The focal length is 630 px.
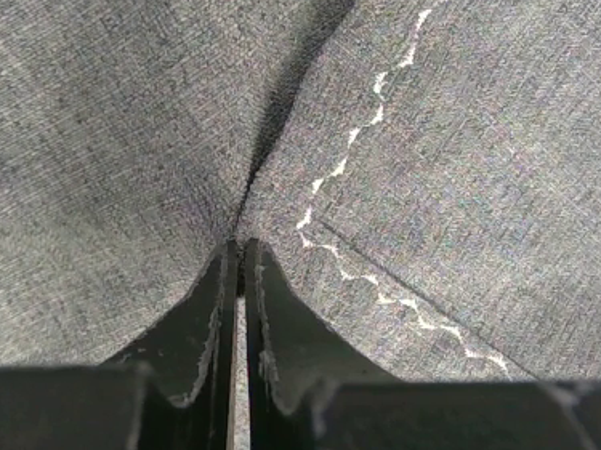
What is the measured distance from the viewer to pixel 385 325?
0.697 feet

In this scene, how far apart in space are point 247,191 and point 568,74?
0.357 ft

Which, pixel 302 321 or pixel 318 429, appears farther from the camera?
pixel 302 321

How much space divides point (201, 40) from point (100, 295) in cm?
7.6

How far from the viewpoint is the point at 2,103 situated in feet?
0.483

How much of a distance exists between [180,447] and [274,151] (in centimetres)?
13.1

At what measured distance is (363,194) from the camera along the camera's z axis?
19.1 cm

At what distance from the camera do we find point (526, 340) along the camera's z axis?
0.236 metres

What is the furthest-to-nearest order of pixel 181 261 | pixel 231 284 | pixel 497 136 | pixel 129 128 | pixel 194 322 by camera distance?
pixel 497 136 > pixel 181 261 > pixel 129 128 > pixel 231 284 > pixel 194 322

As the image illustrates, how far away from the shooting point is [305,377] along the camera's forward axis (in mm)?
78

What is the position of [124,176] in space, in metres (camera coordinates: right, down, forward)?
(-0.047, -0.013, 0.163)

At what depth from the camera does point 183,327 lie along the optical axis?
0.095 metres

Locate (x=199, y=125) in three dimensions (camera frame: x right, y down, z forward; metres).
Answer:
(-0.027, -0.026, 0.165)

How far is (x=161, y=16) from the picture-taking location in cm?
15.1

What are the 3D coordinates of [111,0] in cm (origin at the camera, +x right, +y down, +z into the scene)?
(-4.6, -5.4, 14.6)

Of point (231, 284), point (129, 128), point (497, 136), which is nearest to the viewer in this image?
point (231, 284)

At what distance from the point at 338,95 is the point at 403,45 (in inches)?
0.91

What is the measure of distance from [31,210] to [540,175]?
159 millimetres

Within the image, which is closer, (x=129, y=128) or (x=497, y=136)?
(x=129, y=128)

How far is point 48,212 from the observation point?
0.161 m

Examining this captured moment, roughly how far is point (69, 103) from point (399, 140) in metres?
0.094

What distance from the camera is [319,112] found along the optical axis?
6.89 inches

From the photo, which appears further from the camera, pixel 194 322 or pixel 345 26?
pixel 345 26
